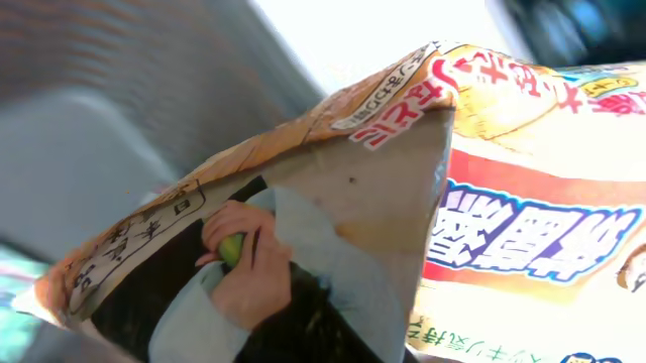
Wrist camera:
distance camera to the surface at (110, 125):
40 centimeters.
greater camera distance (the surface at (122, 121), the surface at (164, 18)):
The surface at (122, 121).
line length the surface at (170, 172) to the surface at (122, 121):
8 centimeters.
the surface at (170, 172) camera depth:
43 centimeters.
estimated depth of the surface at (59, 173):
36 centimeters.
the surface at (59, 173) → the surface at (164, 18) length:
21 centimeters.
